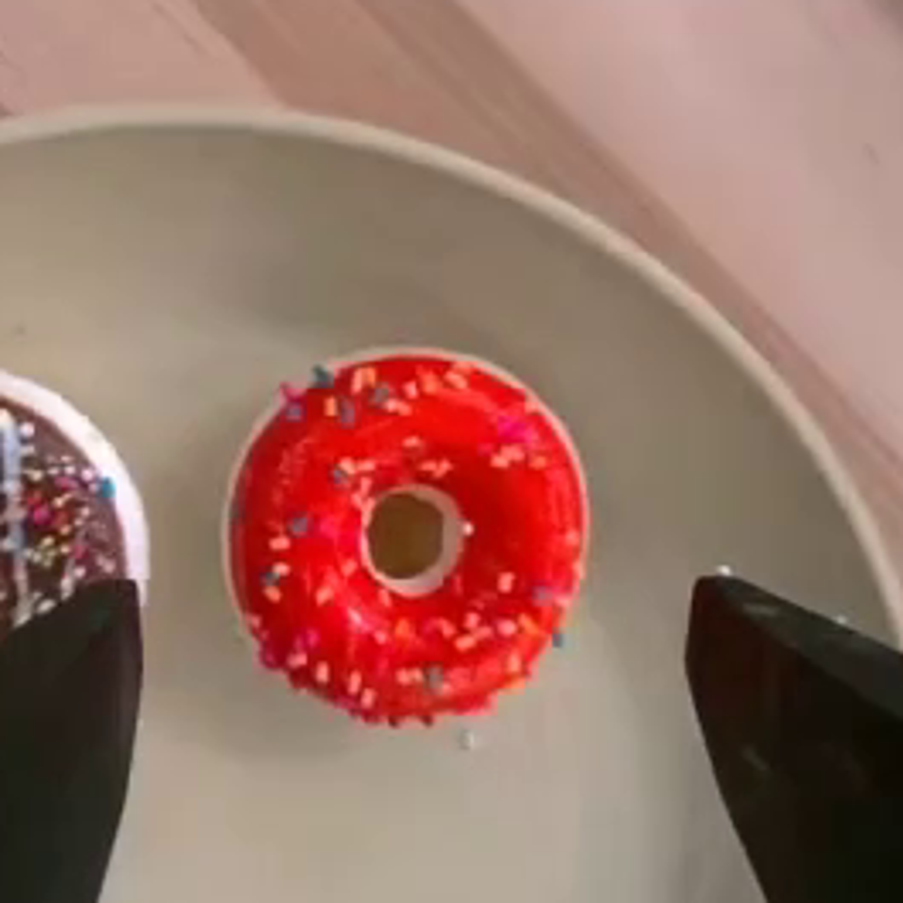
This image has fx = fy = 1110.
Q1. Please say whether the red donut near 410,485 is narrow enough for gripper fingers that open to 70 mm.
A1. yep

Q2. The direction from the white plate near 386,887 to the red donut in the image: down or up?
A2. up

